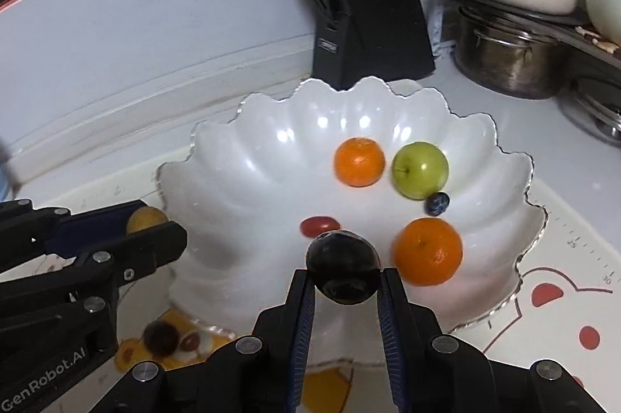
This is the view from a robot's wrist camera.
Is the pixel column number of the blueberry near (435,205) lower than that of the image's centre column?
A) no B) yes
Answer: A
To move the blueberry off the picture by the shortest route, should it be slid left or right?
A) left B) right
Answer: B
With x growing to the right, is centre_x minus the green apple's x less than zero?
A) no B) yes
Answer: B
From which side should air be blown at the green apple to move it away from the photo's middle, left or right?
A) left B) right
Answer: A
